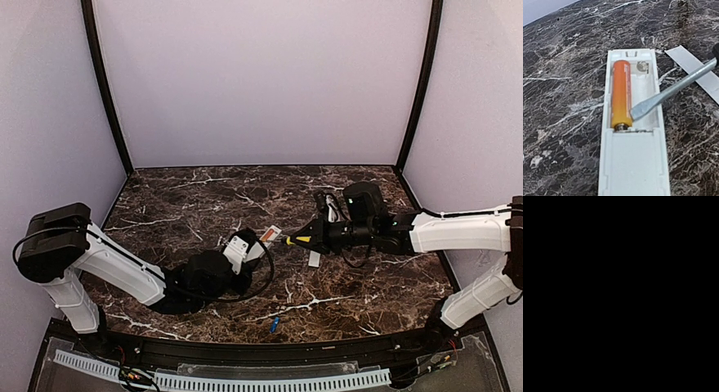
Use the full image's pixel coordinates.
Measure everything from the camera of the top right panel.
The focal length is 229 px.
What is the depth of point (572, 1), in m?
0.565
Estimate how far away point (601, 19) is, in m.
0.438
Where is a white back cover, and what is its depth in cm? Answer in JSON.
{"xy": [709, 82], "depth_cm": 27.0}
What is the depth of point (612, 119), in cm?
10.7
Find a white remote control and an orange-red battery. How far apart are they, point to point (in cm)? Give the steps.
White remote control: pixel (632, 182), depth ~ 8.7 cm
Orange-red battery: pixel (621, 94), depth ~ 11.6 cm
Difference across the image ~ 3.6 cm
Depth difference = 11.6 - 8.7 = 2.9 cm
Total distance = sqrt(difference across the image**2 + depth difference**2) = sqrt(3.6**2 + 2.9**2) = 4.6 cm
